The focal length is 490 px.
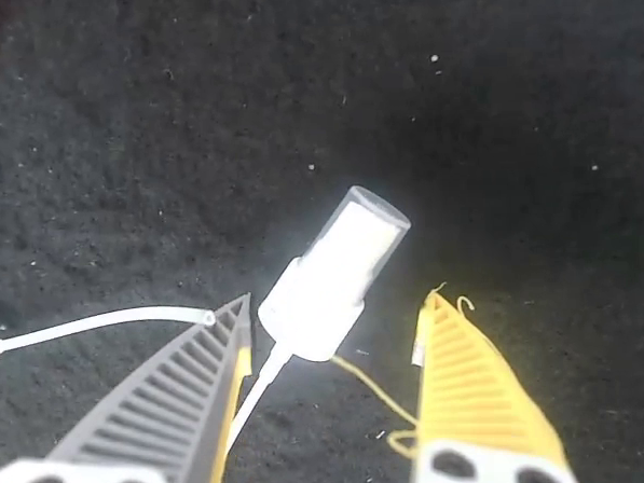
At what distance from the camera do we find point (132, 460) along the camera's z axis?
0.253 ft

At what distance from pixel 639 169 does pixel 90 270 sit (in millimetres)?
160

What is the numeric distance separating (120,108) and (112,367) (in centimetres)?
8.7

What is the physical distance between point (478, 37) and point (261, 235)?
7.7 centimetres

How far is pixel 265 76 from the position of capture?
13.3 centimetres

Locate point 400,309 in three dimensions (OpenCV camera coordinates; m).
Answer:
(0.023, 0.020, 0.141)

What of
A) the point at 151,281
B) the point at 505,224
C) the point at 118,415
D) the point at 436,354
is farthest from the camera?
the point at 151,281

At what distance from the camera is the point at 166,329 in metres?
0.159

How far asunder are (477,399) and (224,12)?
4.52 inches

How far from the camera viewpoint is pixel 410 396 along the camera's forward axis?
0.483 ft

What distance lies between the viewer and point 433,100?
0.420 feet

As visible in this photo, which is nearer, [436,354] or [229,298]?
[436,354]

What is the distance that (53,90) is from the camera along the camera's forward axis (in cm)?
14.8

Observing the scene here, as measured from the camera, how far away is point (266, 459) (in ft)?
0.536

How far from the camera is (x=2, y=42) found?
147mm

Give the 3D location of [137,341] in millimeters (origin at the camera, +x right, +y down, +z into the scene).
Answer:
(-62, 33, 162)

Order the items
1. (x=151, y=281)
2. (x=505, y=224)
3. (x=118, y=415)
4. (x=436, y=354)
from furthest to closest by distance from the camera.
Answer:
(x=151, y=281), (x=505, y=224), (x=436, y=354), (x=118, y=415)

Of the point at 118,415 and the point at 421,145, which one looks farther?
the point at 421,145

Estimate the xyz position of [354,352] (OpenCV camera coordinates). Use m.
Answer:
(0.010, 0.033, 0.148)

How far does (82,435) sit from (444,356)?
0.072m

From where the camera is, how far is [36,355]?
0.567 feet

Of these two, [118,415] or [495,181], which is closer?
[118,415]
